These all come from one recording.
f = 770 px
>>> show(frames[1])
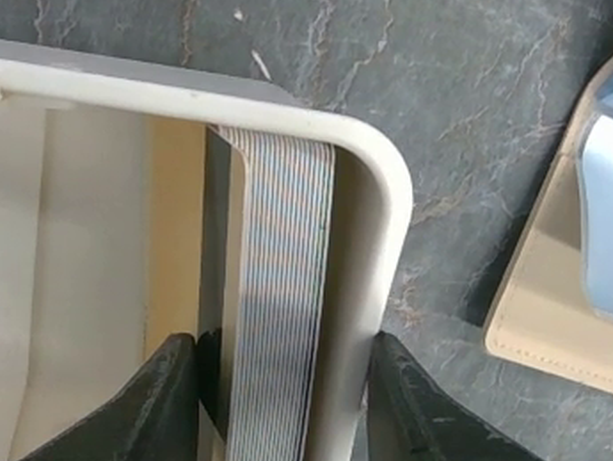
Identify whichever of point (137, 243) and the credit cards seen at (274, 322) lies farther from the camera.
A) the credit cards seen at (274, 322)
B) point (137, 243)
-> B
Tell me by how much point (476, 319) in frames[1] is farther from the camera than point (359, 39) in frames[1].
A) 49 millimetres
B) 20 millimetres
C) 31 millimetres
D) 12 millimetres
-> C
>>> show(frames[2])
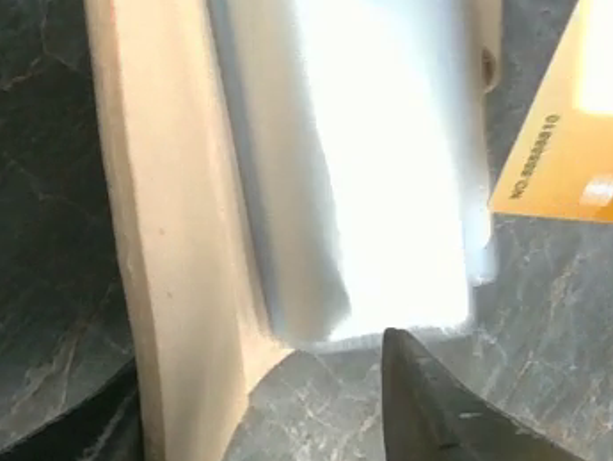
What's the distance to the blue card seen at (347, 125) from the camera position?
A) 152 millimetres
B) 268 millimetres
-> A
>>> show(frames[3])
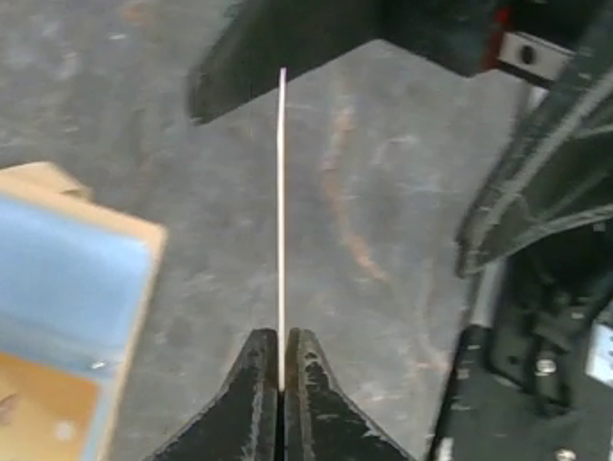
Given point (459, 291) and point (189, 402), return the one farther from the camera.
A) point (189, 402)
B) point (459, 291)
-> B
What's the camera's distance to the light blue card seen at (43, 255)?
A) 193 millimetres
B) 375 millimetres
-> B
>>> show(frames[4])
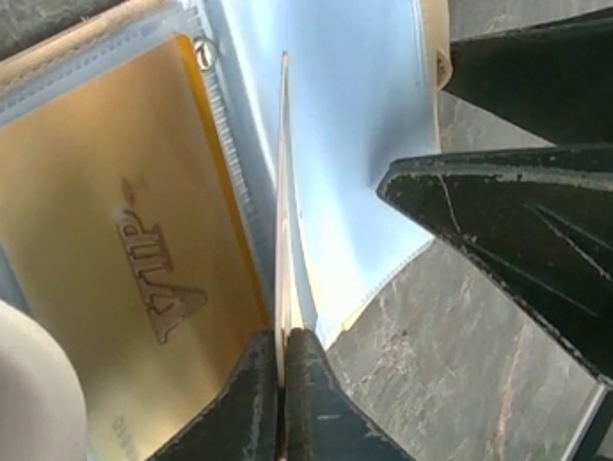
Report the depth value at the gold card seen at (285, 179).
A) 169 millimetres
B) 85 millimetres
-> A
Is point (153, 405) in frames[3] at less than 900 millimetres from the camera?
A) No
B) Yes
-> B
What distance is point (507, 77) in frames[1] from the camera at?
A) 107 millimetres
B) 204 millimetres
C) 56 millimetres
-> B
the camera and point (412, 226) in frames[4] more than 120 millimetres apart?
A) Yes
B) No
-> A
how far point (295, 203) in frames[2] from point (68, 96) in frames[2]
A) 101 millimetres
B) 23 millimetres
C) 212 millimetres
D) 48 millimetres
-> D
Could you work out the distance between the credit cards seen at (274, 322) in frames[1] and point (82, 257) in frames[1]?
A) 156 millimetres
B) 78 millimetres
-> B
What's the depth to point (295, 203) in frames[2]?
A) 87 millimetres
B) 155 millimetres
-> B
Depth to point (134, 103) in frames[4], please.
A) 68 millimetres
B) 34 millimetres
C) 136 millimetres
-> C
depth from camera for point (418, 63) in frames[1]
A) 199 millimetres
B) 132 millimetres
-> A
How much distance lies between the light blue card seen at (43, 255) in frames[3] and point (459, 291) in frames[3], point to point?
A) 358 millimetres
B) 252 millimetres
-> B
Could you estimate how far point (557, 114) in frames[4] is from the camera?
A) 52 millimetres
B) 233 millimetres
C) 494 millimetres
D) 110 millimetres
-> B
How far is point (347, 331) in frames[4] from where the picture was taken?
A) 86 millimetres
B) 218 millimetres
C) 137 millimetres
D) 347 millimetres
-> B
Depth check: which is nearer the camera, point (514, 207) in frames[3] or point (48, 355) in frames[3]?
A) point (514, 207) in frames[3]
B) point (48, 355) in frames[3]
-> A
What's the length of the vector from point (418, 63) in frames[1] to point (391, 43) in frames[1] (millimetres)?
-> 9 millimetres.
